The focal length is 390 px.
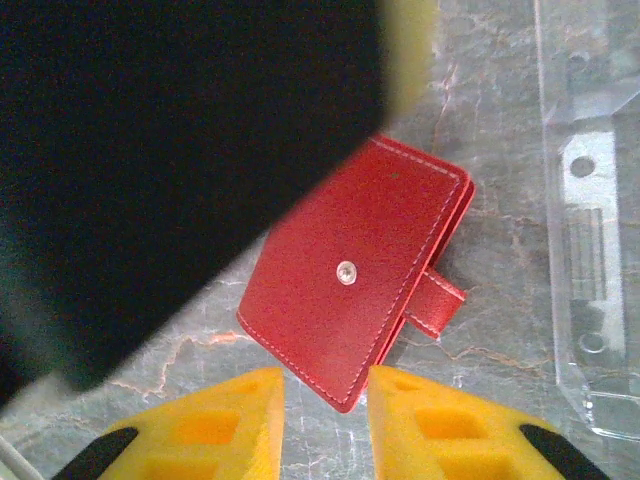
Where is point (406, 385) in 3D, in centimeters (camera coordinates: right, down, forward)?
(1.7, 3.0, 8.0)

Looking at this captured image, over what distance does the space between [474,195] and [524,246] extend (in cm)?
2.7

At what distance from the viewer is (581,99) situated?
13.7 cm

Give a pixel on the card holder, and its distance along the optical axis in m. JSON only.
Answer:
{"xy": [355, 270], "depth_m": 0.151}

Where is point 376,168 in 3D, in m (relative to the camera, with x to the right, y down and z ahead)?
(0.019, -0.025, 0.145)

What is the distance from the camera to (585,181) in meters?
0.137

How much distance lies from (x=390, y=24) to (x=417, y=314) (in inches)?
5.07

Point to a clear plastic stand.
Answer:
(590, 220)

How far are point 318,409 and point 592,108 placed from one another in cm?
17.0

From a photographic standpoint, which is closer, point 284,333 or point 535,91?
point 535,91

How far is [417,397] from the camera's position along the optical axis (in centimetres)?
7.3

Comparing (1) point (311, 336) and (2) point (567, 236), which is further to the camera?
(1) point (311, 336)

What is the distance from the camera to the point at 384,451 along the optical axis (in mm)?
71

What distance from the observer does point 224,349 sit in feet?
0.714

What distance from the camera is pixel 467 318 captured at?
157 mm

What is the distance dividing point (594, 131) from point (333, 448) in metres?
0.172

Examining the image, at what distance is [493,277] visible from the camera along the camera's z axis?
152 millimetres

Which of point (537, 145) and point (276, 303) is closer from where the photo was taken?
point (537, 145)

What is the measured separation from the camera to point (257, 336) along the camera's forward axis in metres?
0.180

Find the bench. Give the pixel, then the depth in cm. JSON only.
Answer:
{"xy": [480, 130], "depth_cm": 15.4}
